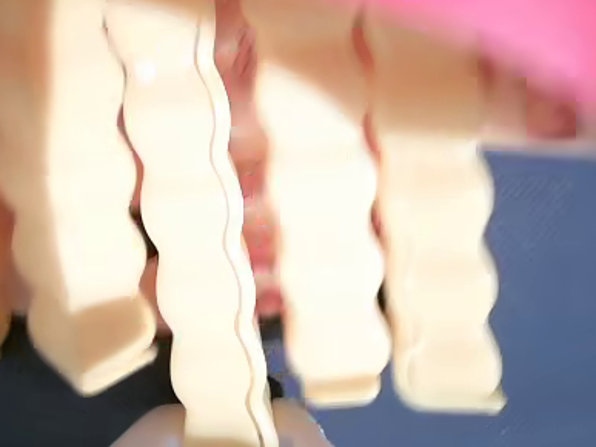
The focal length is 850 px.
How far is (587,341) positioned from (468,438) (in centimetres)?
2.6

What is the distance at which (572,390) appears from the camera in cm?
13.5

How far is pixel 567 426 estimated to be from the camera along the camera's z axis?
0.449 ft

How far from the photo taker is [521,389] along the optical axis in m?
0.13

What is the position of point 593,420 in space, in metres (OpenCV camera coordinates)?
(0.052, 0.035, 0.137)

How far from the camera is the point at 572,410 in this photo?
0.14 metres

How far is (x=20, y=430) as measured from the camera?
0.13 meters

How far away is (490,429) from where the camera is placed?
0.445ft

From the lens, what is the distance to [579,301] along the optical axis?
13.1 cm

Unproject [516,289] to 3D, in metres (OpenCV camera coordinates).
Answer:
(0.034, 0.010, 0.129)

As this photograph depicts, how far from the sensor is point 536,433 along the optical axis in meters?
0.14

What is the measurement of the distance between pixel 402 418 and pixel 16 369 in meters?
0.06

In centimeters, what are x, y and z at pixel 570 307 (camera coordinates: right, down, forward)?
(4.4, 1.4, 13.1)

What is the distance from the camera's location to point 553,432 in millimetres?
137
